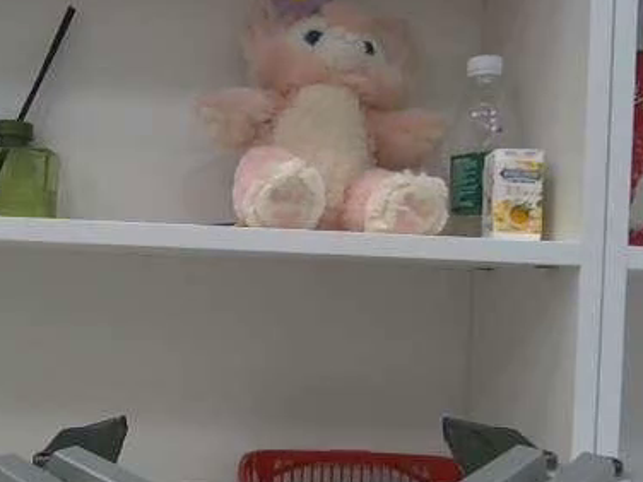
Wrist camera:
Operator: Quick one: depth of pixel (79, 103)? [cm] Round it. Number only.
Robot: 71
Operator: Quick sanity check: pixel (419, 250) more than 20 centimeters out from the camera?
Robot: yes
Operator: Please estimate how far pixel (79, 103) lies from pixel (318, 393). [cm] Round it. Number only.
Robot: 41
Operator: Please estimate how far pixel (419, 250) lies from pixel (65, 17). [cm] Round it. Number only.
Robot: 46
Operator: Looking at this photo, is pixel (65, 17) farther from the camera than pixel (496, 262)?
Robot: yes
